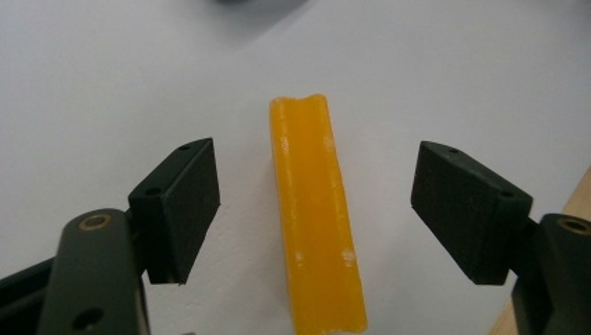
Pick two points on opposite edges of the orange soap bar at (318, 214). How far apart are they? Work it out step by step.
True size ≈ 2.9 cm
Edges: (282, 219), (347, 211)
Size in pixels = sqrt((347 - 282)^2 + (219 - 211)^2) = 65 px
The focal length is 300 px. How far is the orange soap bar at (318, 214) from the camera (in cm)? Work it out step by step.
Depth = focal length * true size / size in pixels = 300 * 2.9 / 65 = 13.4 cm
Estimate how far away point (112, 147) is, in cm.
20.5
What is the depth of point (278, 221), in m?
0.195
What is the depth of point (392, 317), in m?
0.178
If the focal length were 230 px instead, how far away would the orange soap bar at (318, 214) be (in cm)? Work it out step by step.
Depth = focal length * true size / size in pixels = 230 * 2.9 / 65 = 10.3 cm
